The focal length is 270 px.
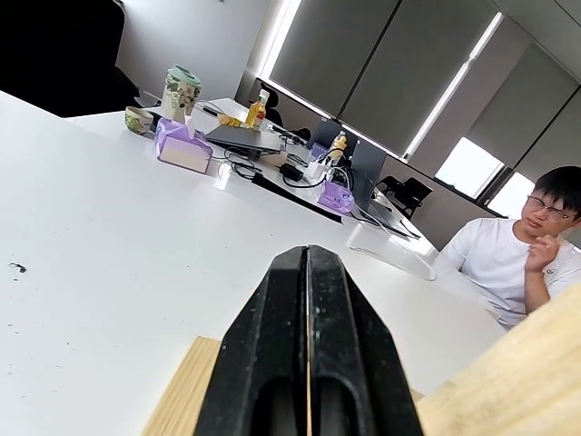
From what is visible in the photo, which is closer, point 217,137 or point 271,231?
point 271,231

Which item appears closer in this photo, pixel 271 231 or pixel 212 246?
pixel 212 246

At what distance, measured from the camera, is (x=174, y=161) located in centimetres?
57.6

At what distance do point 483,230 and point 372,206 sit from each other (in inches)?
18.78

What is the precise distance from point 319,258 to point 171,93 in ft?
2.714

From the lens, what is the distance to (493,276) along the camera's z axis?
1.116 metres

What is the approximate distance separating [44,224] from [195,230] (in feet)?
0.553

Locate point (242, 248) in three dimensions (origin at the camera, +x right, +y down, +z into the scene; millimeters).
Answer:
(-93, 20, 441)

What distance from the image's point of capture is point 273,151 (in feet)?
2.917

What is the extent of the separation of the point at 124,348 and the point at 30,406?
0.065m

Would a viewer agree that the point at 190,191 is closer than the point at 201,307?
No

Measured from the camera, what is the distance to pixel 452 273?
0.947 m

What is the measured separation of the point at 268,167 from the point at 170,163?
1.299ft

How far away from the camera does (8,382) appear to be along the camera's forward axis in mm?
173

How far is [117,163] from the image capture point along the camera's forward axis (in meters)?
0.469

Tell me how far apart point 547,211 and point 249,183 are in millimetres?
1030

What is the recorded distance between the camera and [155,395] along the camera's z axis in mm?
209

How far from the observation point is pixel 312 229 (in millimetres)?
664

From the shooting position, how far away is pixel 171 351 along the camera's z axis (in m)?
0.243

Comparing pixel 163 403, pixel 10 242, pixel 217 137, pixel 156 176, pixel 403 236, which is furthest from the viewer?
pixel 403 236

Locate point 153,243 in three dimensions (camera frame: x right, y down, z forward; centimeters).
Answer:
(-18.5, 1.0, 34.8)

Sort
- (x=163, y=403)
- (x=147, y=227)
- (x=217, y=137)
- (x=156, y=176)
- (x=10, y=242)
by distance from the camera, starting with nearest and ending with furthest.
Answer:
(x=163, y=403) → (x=10, y=242) → (x=147, y=227) → (x=156, y=176) → (x=217, y=137)

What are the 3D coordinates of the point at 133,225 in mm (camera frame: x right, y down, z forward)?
(-216, -13, 358)
